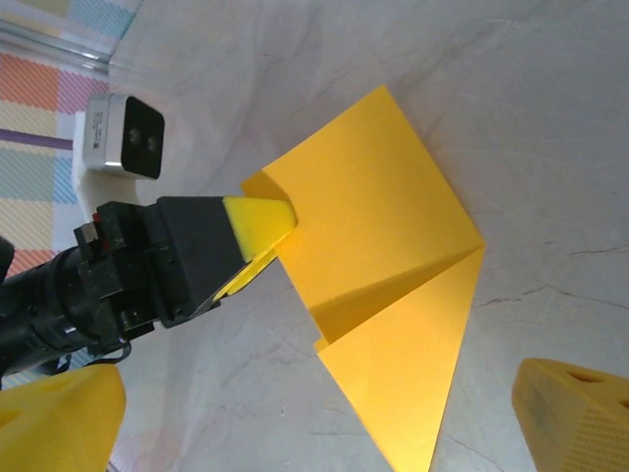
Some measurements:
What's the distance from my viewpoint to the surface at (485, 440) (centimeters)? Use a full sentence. The estimated depth of the surface at (485, 440) from the camera is 17.5 cm.
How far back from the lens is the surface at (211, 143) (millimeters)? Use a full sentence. The distance between the lens and the surface at (211, 143) is 392 mm.
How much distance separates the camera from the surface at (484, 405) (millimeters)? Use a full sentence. The distance from the camera to the surface at (484, 405) is 176 mm.
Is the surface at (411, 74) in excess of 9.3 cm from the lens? Yep
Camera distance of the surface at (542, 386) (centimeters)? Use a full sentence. From the viewpoint of this photo, the surface at (542, 386) is 8.2 cm away.
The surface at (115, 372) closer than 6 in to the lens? Yep
